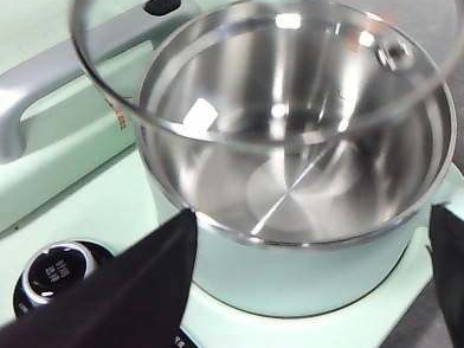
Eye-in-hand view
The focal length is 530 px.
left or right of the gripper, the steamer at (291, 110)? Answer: left
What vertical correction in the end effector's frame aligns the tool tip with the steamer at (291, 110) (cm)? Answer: 5.1 cm down
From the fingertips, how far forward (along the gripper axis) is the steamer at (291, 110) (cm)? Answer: ~19.0 cm
